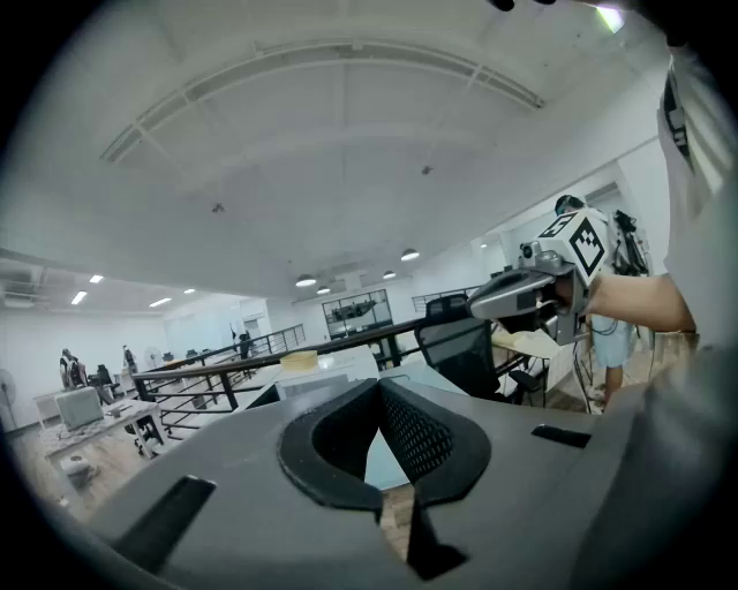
**Is the spot at x=238, y=157 or is the spot at x=245, y=191 the farther one from the camera?**
spot at x=245, y=191

**Is the spot at x=409, y=429 or is the spot at x=271, y=144 the farther one from the camera?**
spot at x=271, y=144

**Is the spot at x=271, y=196 or is the spot at x=238, y=187 the farther one from the camera?**
spot at x=271, y=196

**From where this photo was taken, how far away is the spot at x=459, y=335 (m)? No need to be exact.**
1.1

